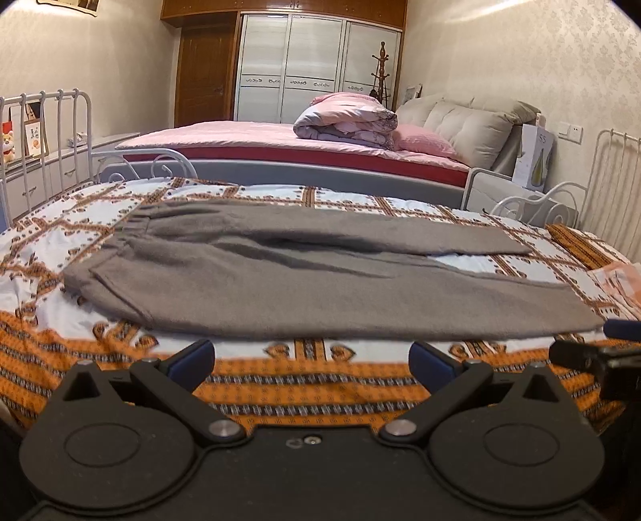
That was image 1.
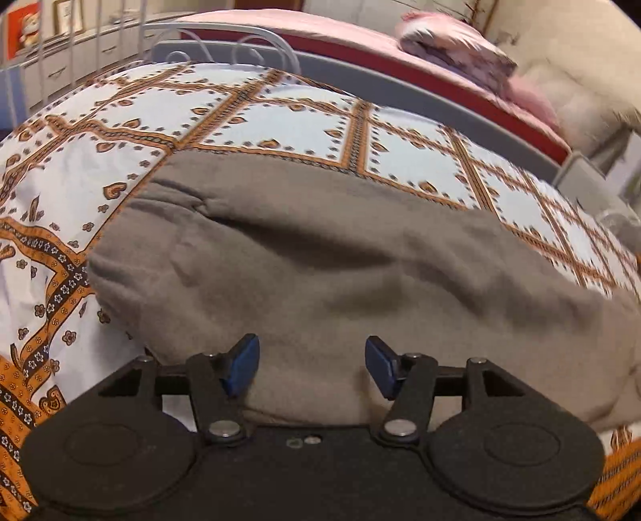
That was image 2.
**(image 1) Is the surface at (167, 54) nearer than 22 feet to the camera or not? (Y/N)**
Y.

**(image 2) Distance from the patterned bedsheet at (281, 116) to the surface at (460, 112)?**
The estimated distance from the patterned bedsheet at (281, 116) to the surface at (460, 112) is 3.0 feet.

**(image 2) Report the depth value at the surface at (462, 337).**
The camera is separated from the surface at (462, 337) by 0.7 feet.

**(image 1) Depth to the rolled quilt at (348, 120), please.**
The distance between the lens and the rolled quilt at (348, 120) is 4.6 feet.

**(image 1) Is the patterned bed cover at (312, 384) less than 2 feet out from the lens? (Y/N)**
Y.

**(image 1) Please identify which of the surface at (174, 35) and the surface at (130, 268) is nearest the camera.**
Of the surface at (130, 268) and the surface at (174, 35), the one nearer the lens is the surface at (130, 268).

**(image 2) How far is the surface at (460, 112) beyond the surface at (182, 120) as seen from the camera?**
Depth-wise, the surface at (460, 112) exceeds the surface at (182, 120) by 2.0 feet.

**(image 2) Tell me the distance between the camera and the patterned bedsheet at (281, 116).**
The estimated depth of the patterned bedsheet at (281, 116) from the camera is 1.3 feet.

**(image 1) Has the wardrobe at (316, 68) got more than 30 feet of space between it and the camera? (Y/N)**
N.

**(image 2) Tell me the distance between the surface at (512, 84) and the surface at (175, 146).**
Going straight from the surface at (512, 84) to the surface at (175, 146) covers 5.0 feet.

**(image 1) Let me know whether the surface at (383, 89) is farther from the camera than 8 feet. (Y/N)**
Y.

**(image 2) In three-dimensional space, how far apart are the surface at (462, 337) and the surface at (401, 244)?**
The real-world distance between the surface at (462, 337) and the surface at (401, 244) is approximately 0.3 feet.

